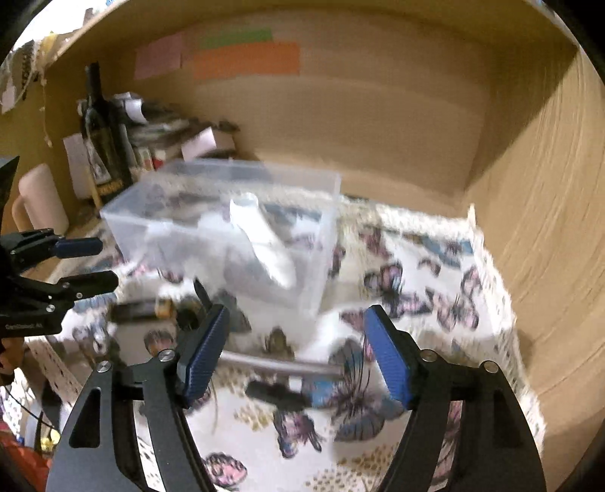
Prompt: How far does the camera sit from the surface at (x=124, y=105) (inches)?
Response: 10.0 in.

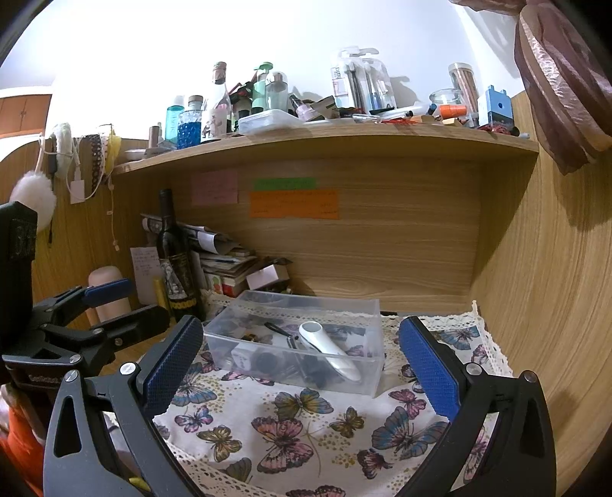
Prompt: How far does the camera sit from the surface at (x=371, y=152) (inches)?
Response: 14.6 in.

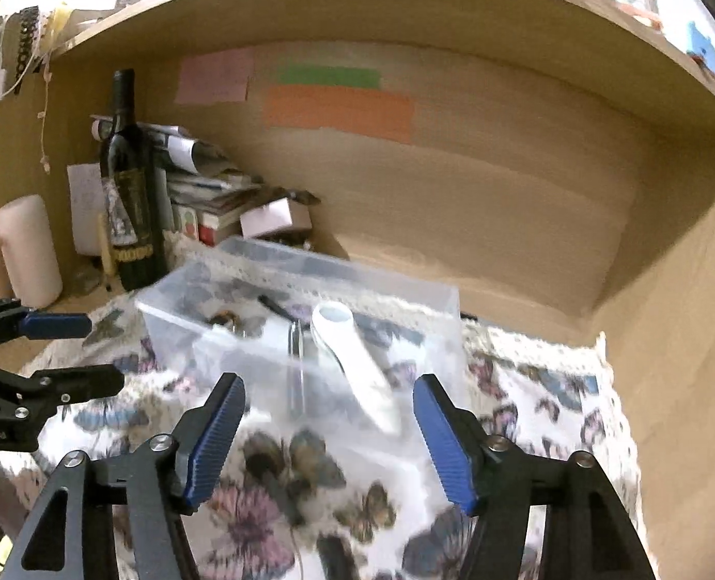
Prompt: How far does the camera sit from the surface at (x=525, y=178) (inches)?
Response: 13.3 in.

